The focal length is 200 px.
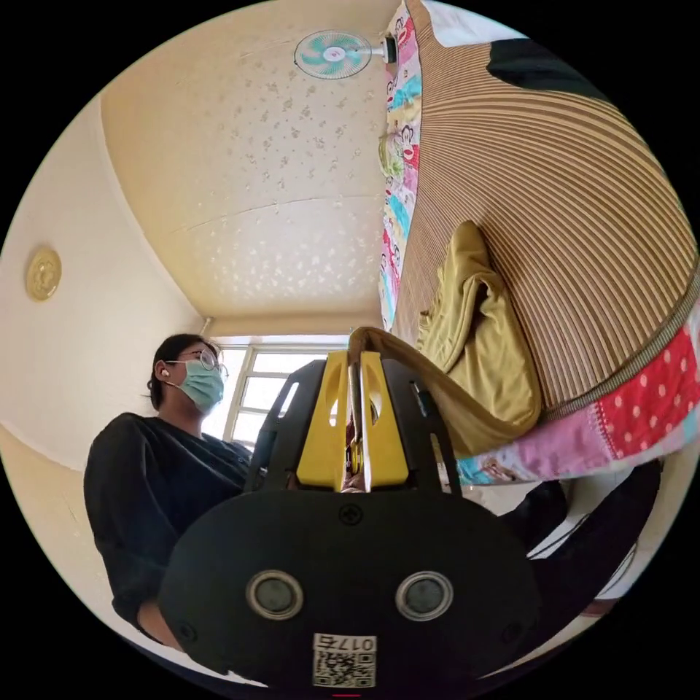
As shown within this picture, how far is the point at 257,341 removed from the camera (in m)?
2.579

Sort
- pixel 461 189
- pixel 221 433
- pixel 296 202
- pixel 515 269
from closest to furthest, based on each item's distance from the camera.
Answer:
pixel 515 269
pixel 461 189
pixel 296 202
pixel 221 433

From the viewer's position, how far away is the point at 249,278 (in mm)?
2008

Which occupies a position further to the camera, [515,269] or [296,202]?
[296,202]

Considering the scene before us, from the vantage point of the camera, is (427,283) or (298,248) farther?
(298,248)

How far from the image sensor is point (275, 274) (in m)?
1.971

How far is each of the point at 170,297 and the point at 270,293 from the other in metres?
1.504

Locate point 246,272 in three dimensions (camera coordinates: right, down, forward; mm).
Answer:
(-1101, -910, 1925)

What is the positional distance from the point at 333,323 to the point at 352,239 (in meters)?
1.030

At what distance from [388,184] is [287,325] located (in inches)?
75.11

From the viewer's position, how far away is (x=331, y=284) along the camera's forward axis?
2.074 m

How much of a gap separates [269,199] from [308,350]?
5.641 ft

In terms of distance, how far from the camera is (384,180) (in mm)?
1123

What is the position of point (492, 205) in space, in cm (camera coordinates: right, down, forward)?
(24.5, -26.0, 24.0)

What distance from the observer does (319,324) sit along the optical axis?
242.2cm

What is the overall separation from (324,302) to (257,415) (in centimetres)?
153.7

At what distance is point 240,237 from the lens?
1551 mm

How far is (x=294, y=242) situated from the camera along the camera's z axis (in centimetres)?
163.7

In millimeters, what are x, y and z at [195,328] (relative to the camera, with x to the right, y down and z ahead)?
(-2359, -440, 2585)

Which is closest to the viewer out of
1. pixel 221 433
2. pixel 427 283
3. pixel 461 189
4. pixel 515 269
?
pixel 515 269

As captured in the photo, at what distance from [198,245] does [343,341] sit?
1.936 metres

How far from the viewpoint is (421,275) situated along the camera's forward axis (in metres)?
0.717
